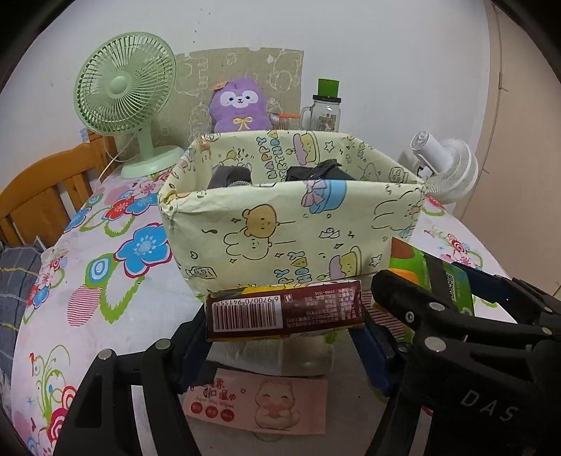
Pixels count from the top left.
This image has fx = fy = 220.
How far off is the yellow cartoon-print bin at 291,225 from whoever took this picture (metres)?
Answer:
0.130
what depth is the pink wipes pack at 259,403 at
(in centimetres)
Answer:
10.5
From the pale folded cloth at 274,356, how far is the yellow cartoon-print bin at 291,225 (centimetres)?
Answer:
8.4
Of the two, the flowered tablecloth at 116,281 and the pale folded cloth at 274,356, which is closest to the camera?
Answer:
pale folded cloth
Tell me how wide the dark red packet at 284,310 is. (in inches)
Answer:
0.8
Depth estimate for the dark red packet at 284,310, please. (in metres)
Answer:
0.089
